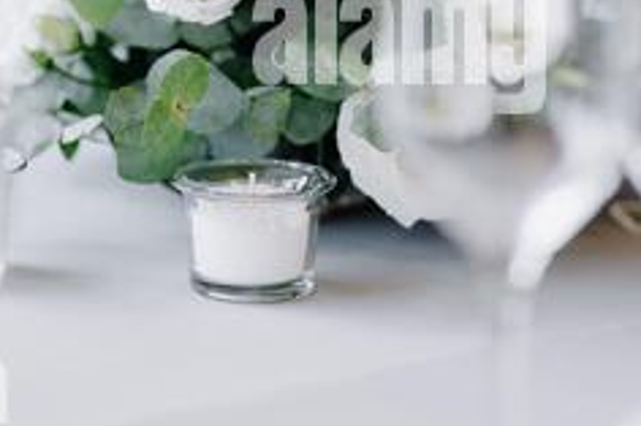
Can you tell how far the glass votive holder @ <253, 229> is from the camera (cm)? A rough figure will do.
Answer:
approx. 115 centimetres
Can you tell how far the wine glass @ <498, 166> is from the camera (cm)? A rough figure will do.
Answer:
approx. 101 centimetres
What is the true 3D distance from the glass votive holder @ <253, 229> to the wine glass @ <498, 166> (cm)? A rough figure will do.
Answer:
approx. 17 centimetres
